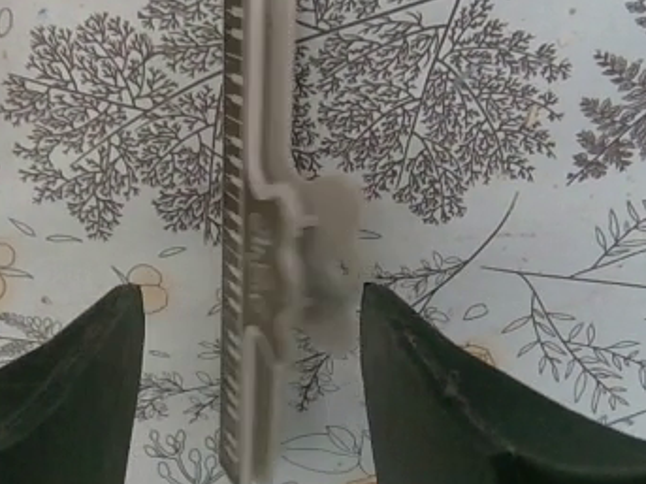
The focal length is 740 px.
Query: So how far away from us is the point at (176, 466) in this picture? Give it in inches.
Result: 9.0
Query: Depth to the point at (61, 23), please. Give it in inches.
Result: 7.1
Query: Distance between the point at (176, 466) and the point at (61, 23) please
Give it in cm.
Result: 13.5
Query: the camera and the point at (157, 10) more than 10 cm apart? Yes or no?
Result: Yes
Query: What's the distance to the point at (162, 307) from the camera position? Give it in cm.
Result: 20.9
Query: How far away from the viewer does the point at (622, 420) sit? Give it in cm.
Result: 22.3
